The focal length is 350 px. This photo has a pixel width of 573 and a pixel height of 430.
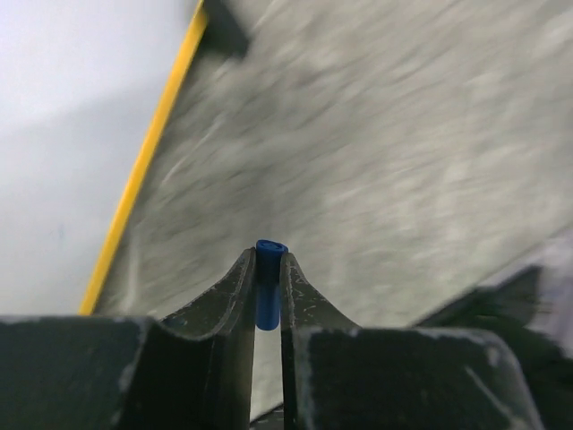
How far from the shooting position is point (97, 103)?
4.34 inches

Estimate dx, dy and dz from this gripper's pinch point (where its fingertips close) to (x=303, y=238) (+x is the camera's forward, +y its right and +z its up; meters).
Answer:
(0.064, 0.017, 0.005)

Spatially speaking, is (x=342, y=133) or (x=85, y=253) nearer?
(x=85, y=253)

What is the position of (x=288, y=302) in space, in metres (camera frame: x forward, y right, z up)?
(0.090, 0.001, -0.022)

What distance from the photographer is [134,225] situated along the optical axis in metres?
0.167

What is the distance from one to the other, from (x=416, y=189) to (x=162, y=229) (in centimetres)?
17.1

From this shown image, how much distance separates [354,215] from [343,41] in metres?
0.102

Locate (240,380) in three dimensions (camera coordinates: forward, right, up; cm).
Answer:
(7.2, -0.9, -3.4)

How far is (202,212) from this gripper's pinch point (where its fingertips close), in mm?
52

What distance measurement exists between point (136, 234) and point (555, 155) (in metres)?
0.356

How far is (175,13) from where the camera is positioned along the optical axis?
4.72 inches

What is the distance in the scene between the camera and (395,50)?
207mm

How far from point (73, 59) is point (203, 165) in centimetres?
8.0

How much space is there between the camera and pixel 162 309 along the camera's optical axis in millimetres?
185

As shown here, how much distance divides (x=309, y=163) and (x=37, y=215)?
134mm

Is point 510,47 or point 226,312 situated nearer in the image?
point 226,312

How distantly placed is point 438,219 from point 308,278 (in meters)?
0.115

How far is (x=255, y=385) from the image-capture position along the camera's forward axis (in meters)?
0.100

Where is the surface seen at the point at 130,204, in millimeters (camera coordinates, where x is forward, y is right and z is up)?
(140, -62, 5)

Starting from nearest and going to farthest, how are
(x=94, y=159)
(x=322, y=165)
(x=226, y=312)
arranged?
(x=226, y=312), (x=94, y=159), (x=322, y=165)

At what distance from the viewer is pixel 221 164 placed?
0.178 metres

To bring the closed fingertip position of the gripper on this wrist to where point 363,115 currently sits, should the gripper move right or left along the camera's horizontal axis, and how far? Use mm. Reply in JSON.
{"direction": "right", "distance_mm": 52}

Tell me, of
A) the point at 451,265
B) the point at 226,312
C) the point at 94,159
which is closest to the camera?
the point at 226,312

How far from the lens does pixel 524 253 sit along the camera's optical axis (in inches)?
13.21

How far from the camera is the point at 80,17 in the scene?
0.314ft

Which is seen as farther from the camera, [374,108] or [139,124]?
[374,108]

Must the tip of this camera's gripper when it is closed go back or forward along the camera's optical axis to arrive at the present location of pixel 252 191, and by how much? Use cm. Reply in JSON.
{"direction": "forward", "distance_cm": 4.1}
